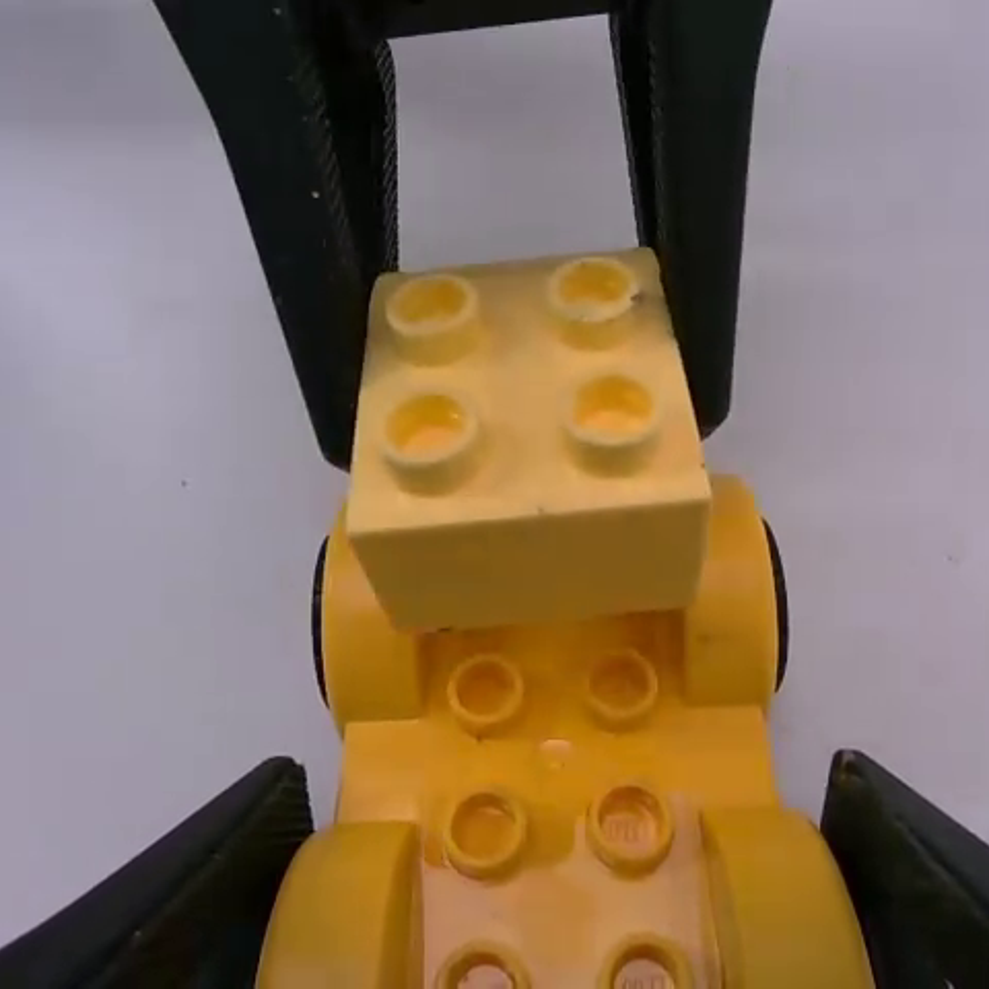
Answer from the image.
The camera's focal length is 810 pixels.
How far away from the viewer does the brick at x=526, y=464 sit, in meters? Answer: Around 0.073 metres.
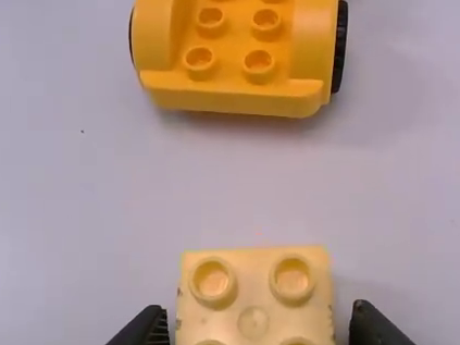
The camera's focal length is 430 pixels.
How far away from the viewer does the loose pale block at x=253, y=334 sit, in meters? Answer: Around 0.084 metres.
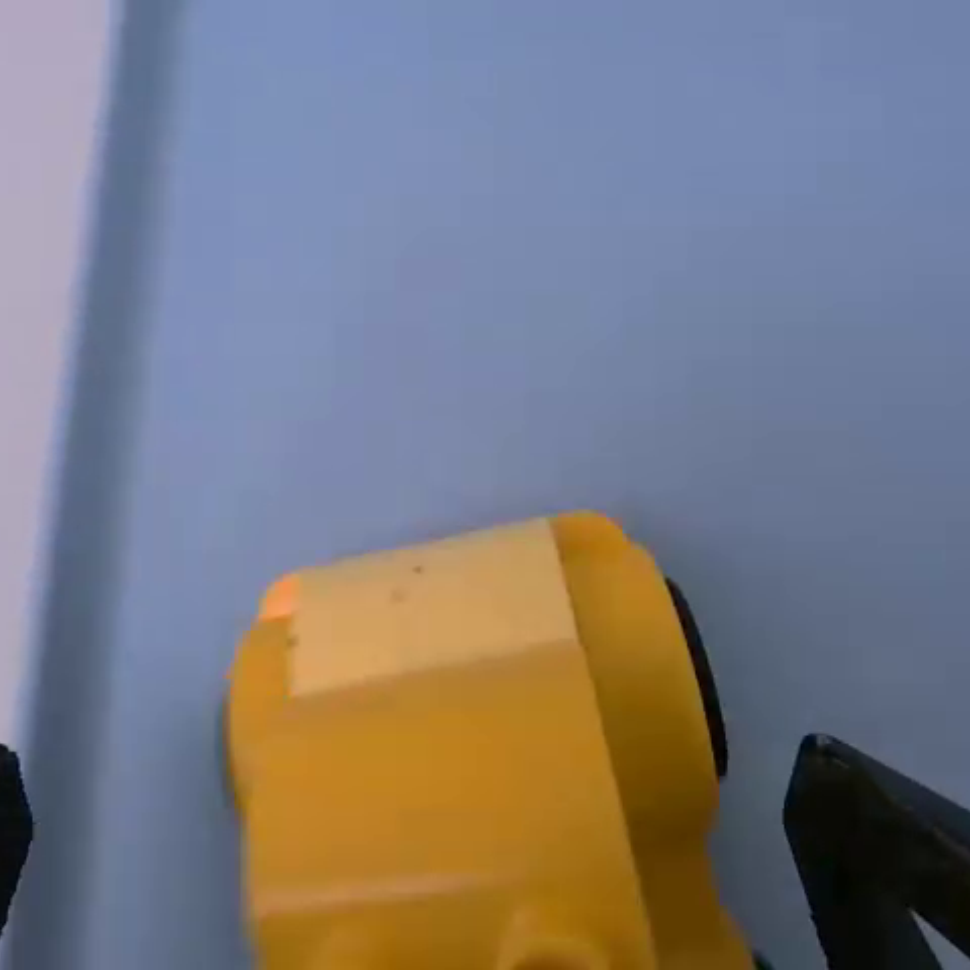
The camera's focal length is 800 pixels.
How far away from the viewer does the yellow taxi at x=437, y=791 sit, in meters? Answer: Around 0.077 metres.
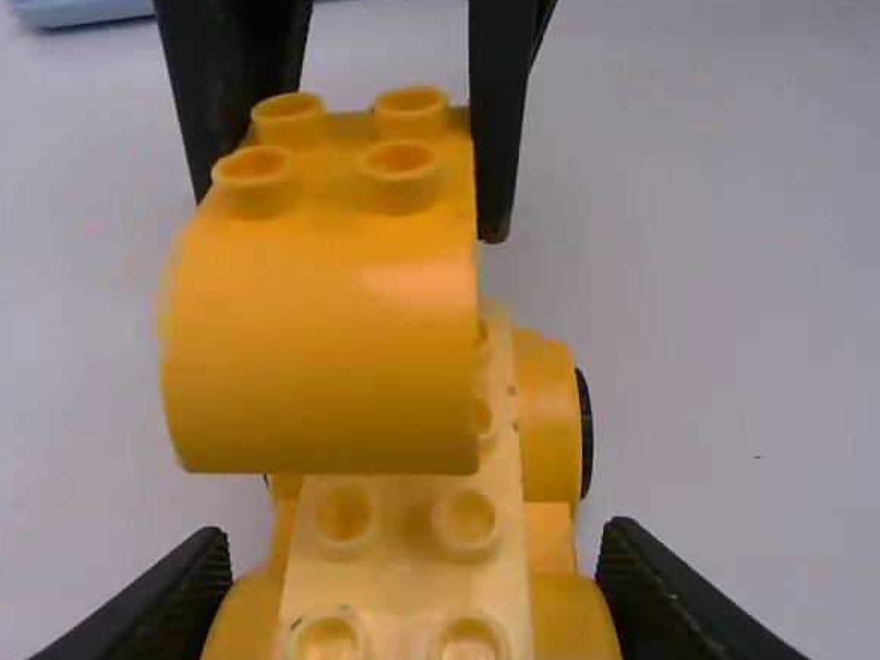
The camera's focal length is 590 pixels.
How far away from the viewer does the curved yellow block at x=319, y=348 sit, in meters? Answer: Around 0.055 metres.
